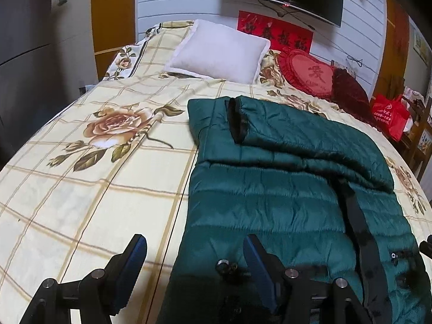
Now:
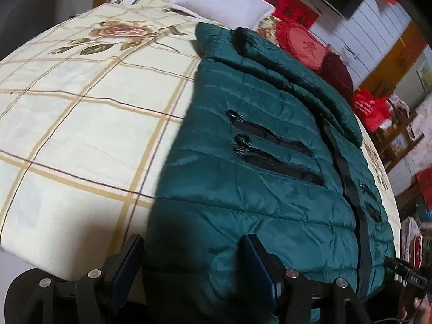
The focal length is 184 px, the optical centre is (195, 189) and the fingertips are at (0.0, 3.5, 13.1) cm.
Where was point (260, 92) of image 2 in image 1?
[266, 197]
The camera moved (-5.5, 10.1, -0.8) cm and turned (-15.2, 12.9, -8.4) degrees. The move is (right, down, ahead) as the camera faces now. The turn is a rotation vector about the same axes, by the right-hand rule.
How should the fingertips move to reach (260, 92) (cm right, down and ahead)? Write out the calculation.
Match in image 1: (266, 197)
Lens distortion: too large to triangulate
Estimated depth ≈ 21.9 cm
Right of the camera ≈ 9.1 cm
Down from the camera ≈ -13.5 cm
Offset = (right, down, depth) − fingertips = (9.1, -13.5, 21.9) − (0.0, 3.5, 13.1) = (9.1, -17.0, 8.8) cm
Between the fingers? no
